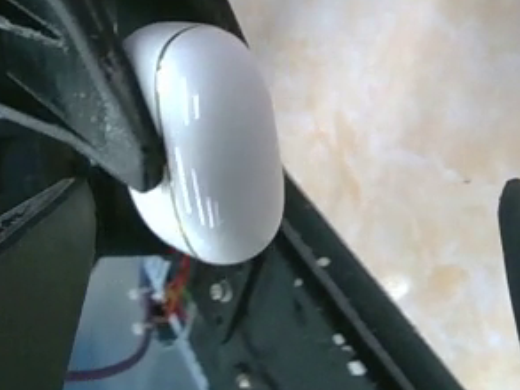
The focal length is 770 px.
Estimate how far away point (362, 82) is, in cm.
39.0
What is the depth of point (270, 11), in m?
0.474
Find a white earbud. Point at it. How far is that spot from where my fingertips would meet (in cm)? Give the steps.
Where the fingertips would meet: pixel (297, 194), depth ≈ 14.9 cm
White earbud: pixel (210, 208), depth ≈ 15.7 cm
Ahead = object depth - fingertip depth = 15.7 - 14.9 = 0.8 cm
Right of the fingertips ≈ -1.8 cm
Down from the fingertips ≈ 0.4 cm
Distance = √(ahead² + right² + down²) = √(0.8² + (-1.8)² + 0.4²) = 2.0 cm
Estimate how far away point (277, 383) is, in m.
0.424
